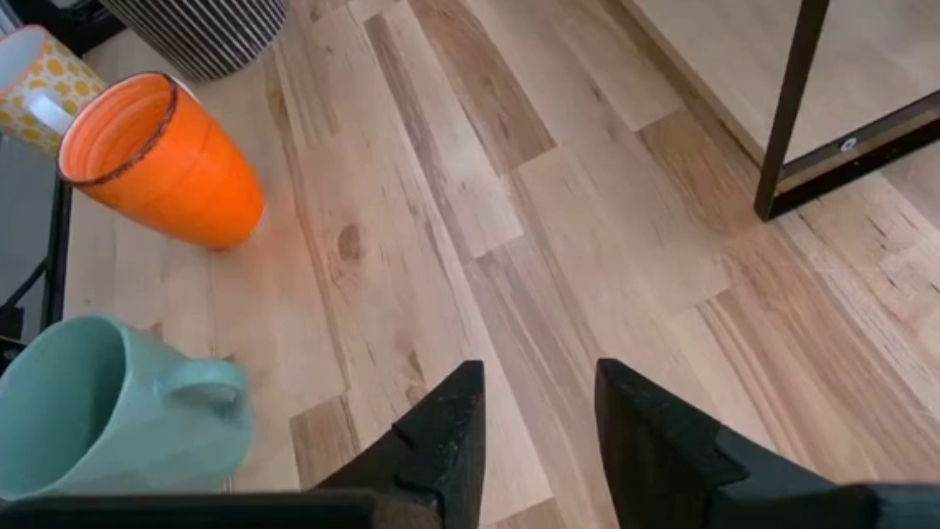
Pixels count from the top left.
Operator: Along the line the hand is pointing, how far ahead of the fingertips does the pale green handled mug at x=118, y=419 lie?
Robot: Roughly 4.1 inches ahead of the tips.
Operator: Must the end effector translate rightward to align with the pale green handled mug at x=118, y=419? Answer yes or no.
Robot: No.
